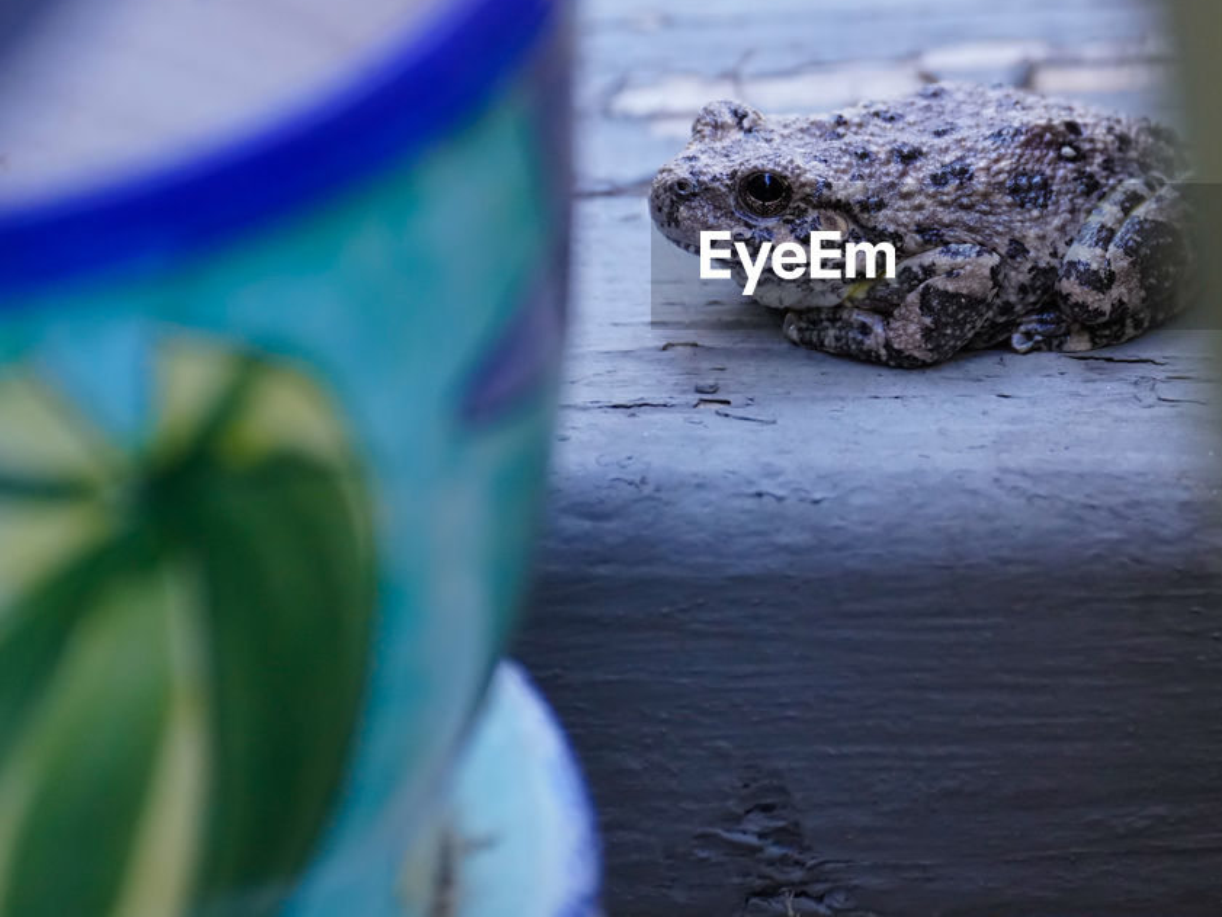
> For the frog located at (948, 220) and the point at (292, 632), how much farther from the camera is the first (inches)?
Relative to the camera, the frog located at (948, 220) is deeper than the point at (292, 632) by 4.5 in.
> For the point at (980, 48) and the point at (972, 730), how much farther from the camera is the first (inches)?
Relative to the camera, the point at (980, 48) is deeper than the point at (972, 730) by 1.8 in.
> The point at (16, 26) is how far from the camera (inches)?
The image puts the point at (16, 26) at a depth of 6.3 in.
